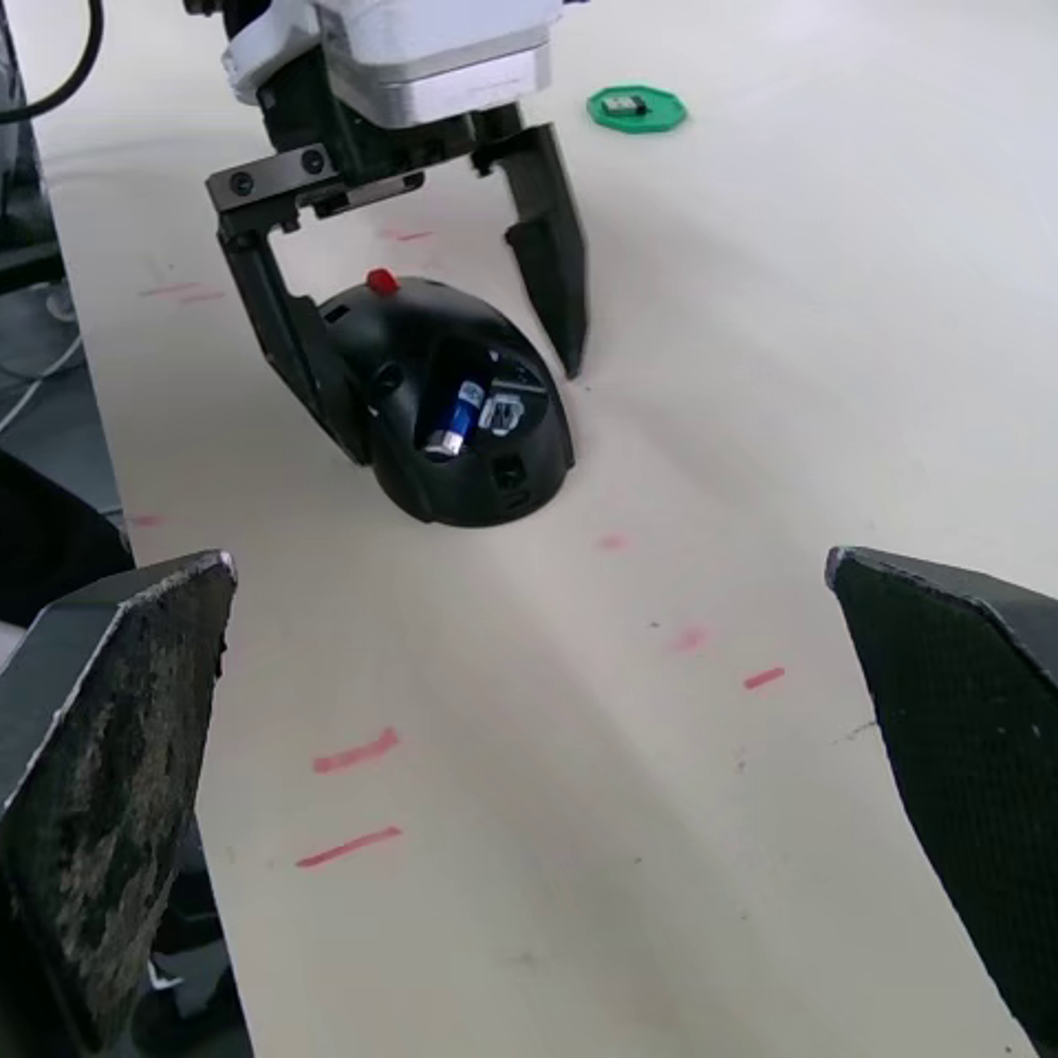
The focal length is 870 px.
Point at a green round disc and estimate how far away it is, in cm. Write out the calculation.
Position in the image: (629, 109)
Endpoints: (589, 110), (686, 110)
Span in pixels = 686 - 589 = 97 px
Actual span: about 4.8 cm
Distance from the camera = focal length * actual span / span in pixels = 870 * 4.8 / 97 = 43.1 cm
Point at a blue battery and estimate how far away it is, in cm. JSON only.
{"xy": [446, 441], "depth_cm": 23.6}
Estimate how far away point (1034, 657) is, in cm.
6.8
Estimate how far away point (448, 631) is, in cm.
21.8
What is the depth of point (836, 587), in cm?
10.3
